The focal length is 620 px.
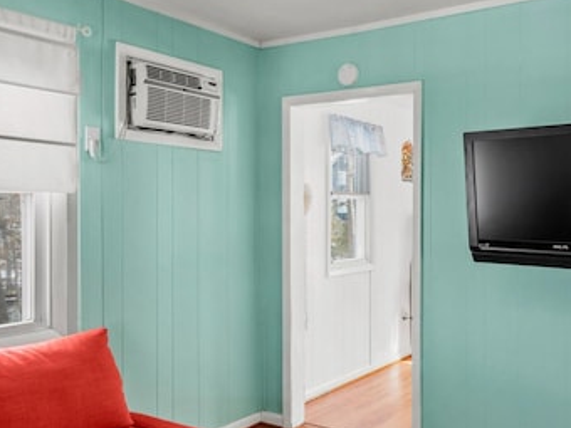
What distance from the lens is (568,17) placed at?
9.68 feet

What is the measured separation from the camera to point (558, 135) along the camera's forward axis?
100 inches

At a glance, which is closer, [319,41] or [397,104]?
[319,41]

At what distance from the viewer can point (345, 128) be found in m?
4.95

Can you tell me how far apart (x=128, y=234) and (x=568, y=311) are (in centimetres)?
230

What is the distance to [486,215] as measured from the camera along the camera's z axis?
2887mm

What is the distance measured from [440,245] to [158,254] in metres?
1.57

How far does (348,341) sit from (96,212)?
99.7 inches

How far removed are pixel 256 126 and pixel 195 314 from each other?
4.32ft

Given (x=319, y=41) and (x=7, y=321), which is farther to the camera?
(x=319, y=41)

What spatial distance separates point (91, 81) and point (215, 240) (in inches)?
45.8

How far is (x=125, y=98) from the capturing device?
11.2 feet

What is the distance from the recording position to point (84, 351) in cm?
278

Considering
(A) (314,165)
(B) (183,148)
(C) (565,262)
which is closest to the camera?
(C) (565,262)

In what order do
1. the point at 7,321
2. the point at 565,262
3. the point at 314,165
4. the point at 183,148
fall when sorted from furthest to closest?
the point at 314,165 > the point at 183,148 > the point at 7,321 > the point at 565,262

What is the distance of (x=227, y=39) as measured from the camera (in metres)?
4.04

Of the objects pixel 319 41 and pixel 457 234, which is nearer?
pixel 457 234

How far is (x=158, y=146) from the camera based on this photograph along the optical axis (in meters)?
3.60

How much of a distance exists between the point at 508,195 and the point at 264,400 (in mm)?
2302

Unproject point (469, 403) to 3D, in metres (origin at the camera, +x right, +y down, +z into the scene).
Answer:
(1.00, 1.04, 3.24)

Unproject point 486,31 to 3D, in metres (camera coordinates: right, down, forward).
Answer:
(1.06, -0.97, 3.23)

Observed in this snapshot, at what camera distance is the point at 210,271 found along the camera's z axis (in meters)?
3.91

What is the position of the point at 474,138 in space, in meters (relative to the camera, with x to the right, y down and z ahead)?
(0.89, -0.36, 2.85)
